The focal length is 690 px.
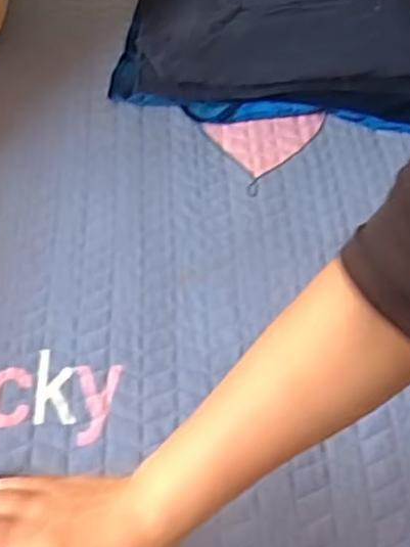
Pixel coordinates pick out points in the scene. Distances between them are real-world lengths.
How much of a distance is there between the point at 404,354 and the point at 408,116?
0.506 m

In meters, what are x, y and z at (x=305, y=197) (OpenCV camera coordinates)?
(0.112, -0.085, 0.763)

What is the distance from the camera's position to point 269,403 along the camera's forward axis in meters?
0.411

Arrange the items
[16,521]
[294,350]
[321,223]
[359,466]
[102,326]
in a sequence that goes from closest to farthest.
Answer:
[294,350] → [16,521] → [359,466] → [102,326] → [321,223]

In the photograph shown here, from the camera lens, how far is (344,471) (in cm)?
60.8

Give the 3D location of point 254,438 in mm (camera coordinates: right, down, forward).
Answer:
(29, 95, 413)

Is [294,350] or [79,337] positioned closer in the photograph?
[294,350]

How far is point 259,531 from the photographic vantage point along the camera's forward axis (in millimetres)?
580

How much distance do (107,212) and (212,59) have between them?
0.218 meters

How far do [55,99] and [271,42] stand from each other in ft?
0.886

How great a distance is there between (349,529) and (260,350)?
24.5cm

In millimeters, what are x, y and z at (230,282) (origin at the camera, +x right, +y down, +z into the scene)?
(26, 8, 703)

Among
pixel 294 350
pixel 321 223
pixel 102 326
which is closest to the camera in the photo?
pixel 294 350

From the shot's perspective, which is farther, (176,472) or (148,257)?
(148,257)

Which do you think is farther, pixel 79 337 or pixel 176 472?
pixel 79 337

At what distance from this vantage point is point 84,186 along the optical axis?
2.485 feet

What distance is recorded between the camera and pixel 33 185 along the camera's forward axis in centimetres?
75.2

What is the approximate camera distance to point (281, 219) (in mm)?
747

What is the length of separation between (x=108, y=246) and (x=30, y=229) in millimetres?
86

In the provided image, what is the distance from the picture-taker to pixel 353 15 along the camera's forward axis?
2.570 ft

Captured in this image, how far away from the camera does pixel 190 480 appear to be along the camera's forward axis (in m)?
0.421

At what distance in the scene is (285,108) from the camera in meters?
0.817
